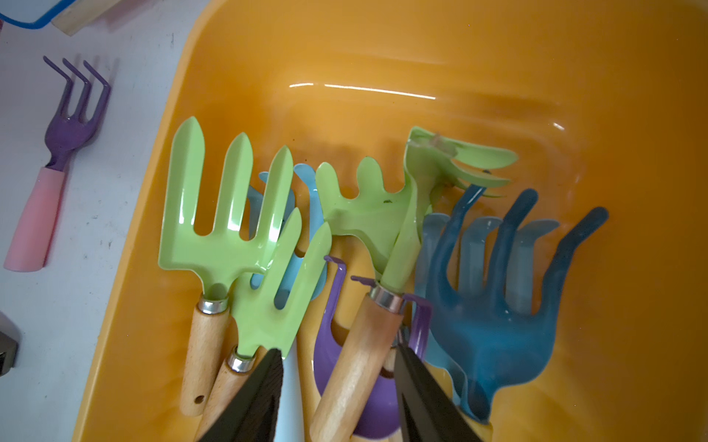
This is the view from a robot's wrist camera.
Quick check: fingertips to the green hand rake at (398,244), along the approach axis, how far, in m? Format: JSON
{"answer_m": 0.053}
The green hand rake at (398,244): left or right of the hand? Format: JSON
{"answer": "right"}
